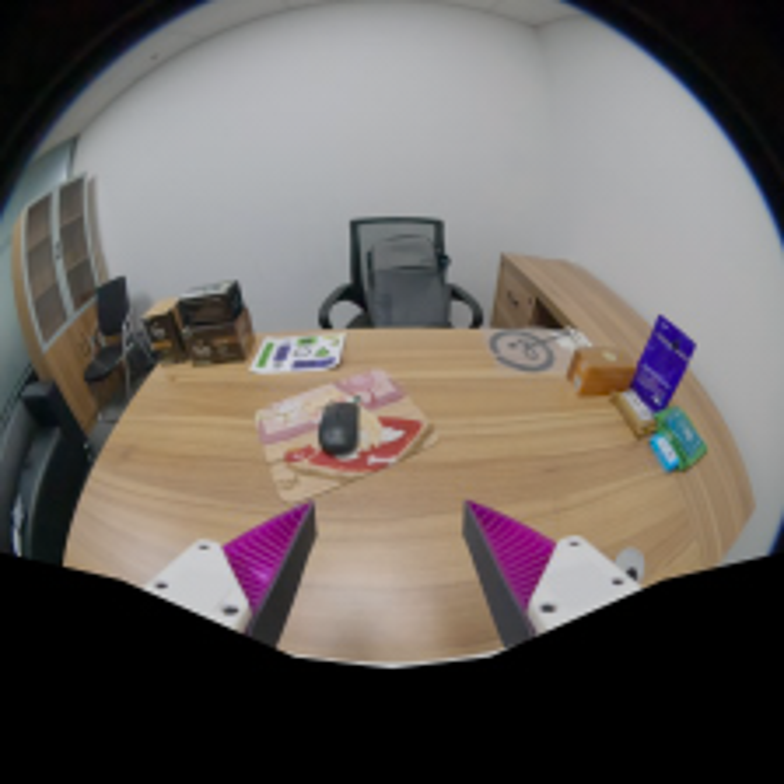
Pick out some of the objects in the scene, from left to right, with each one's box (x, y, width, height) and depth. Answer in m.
- brown cardboard box: [144, 298, 45, 66]; 0.553 m
- black box: [178, 280, 67, 49]; 0.535 m
- brown cardboard box: [182, 308, 74, 60]; 0.582 m
- white paper sheet: [248, 332, 98, 42]; 0.643 m
- black office chair: [318, 217, 165, 112]; 1.183 m
- black computer mouse: [318, 402, 42, 53]; 0.457 m
- black backpack: [368, 234, 84, 95]; 1.186 m
- wooden cabinet: [490, 256, 77, 73]; 1.182 m
- brown cardboard box: [567, 346, 70, 50]; 0.498 m
- brown cardboard box: [609, 388, 49, 50]; 0.445 m

